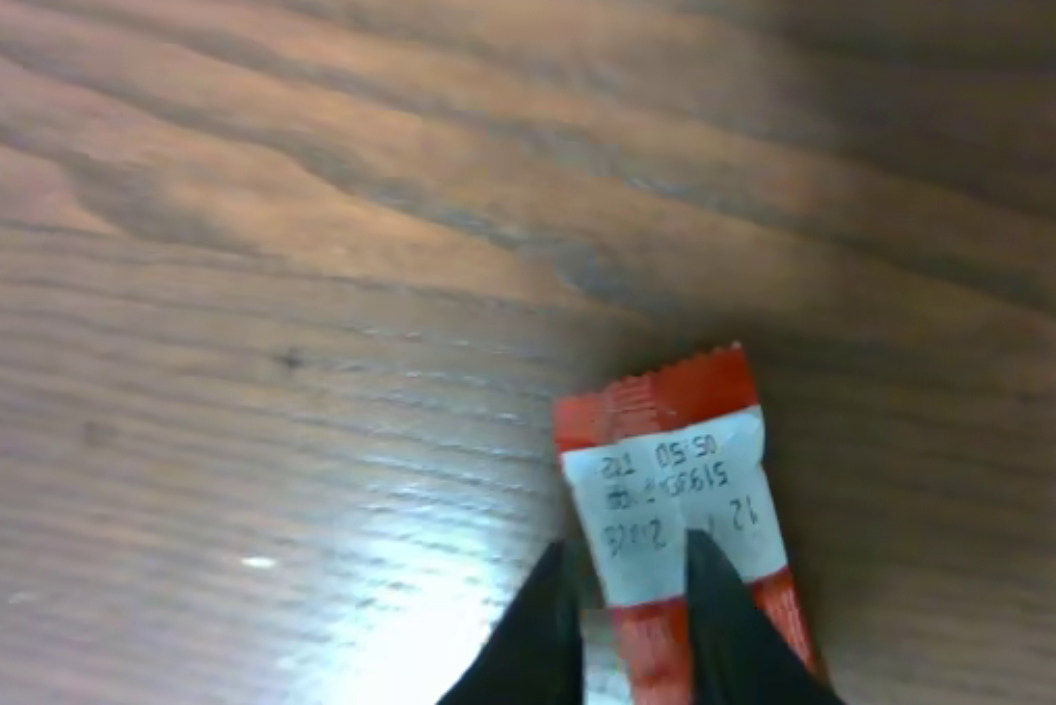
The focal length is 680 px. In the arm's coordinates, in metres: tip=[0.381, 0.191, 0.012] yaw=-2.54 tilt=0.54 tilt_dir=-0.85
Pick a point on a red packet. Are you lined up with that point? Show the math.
Red packet: pixel (660, 437)
Where the gripper would land: (617, 583)
Gap right in the image ≈ 0.006 m
Gap up in the image ≈ 0.023 m
Image right, in the arm's axes = (cos(yaw), sin(yaw)) = (cos(-2.54), sin(-2.54)) = (-0.824, -0.566)
Image up, in the arm's axes = (-sin(yaw), cos(yaw)) = (0.566, -0.824)
Move = gap right · image right + gap up · image up = 0.006 · (-0.824, -0.566) + 0.023 · (0.566, -0.824) = (0.008, -0.022) m
Target = tip + move = (0.381, 0.191) + (0.008, -0.022) = (0.389, 0.169) m
Distance to move = √(0.008² + (-0.022)²) = 0.023 m
Lined up (within 0.02 m)? 0.023 ≥ 0.02, so no
